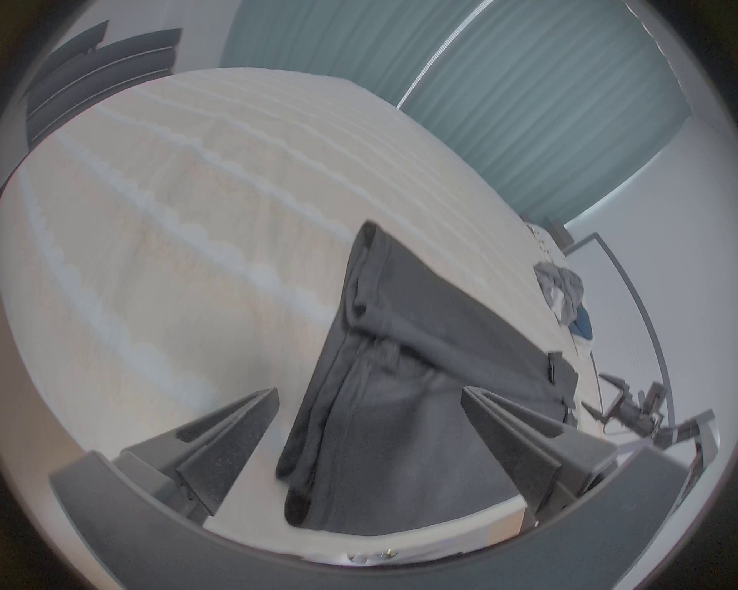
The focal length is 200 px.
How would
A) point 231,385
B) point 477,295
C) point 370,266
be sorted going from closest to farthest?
point 231,385 → point 370,266 → point 477,295

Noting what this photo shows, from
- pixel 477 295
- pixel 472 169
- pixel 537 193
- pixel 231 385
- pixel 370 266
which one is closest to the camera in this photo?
pixel 231 385

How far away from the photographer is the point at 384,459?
90mm

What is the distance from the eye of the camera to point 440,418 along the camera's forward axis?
0.395 feet

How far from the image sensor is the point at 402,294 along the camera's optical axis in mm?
149

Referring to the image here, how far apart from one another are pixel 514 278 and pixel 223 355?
49.1 cm

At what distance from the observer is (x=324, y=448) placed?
8.1 centimetres

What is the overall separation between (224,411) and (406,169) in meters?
0.402

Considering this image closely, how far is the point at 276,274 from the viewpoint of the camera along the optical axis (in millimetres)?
121

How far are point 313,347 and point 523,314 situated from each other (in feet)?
1.256

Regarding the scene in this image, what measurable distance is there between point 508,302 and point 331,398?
0.324 meters

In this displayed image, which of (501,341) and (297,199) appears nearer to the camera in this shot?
(297,199)

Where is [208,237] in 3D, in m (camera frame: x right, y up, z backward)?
(-0.104, 0.038, -0.106)

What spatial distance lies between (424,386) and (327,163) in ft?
0.815

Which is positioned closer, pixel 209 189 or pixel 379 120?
pixel 209 189

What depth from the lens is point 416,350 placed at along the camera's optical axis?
0.129m

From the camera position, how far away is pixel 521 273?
423mm

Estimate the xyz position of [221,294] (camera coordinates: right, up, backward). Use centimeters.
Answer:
(-8.3, 0.0, -9.8)

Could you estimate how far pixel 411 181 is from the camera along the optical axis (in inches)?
11.98

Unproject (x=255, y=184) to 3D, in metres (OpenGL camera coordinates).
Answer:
(-0.096, 0.094, -0.143)

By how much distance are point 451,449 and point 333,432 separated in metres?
0.094

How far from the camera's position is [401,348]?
0.419 feet
